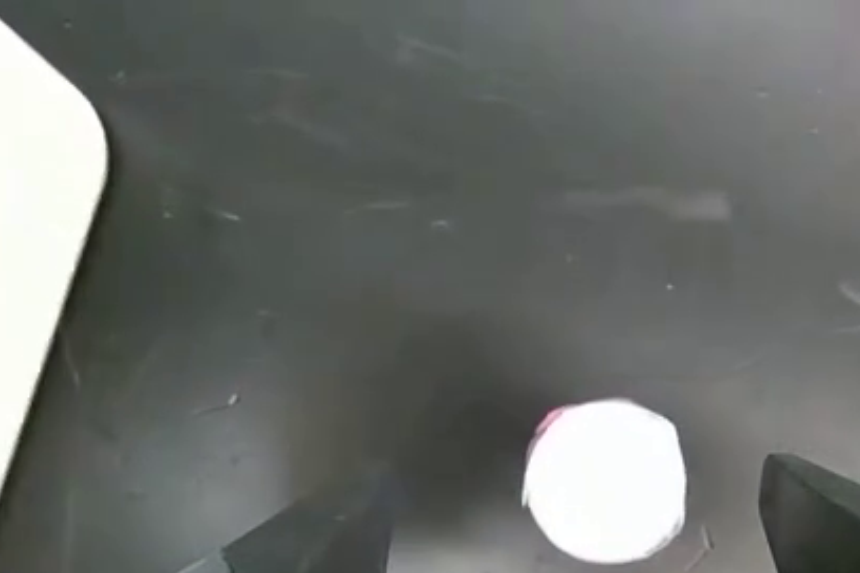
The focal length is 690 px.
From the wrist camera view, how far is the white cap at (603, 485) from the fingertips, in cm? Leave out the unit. 0.5
